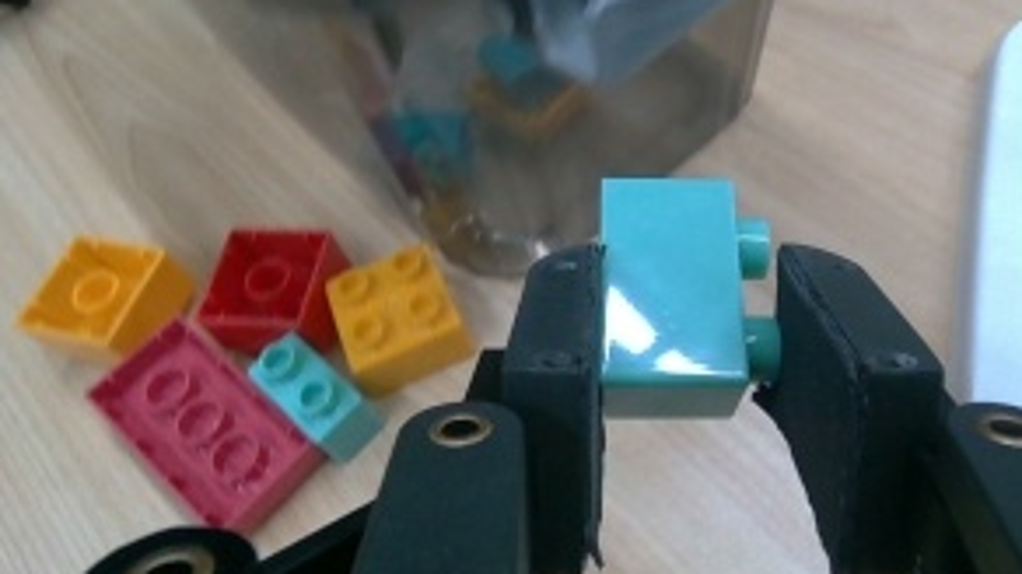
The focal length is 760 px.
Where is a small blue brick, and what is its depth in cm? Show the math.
Pixel: (292, 376)
Edge pixels: (266, 349), (363, 445)
Span in the image = sqrt((363 - 266)^2 + (445 - 349)^2) = 136 px
True span ≈ 3.6 cm
Depth = focal length * true span / span in the image = 760 * 3.6 / 136 = 20.1 cm
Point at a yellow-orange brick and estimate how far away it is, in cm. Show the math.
Pixel: (400, 323)
Edge pixels: (371, 268), (421, 376)
Span in the image = sqrt((421 - 371)^2 + (376 - 268)^2) = 119 px
True span ≈ 3.4 cm
Depth = focal length * true span / span in the image = 760 * 3.4 / 119 = 21.7 cm
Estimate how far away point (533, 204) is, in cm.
20.2
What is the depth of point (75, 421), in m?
0.218
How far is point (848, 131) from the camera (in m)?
0.259
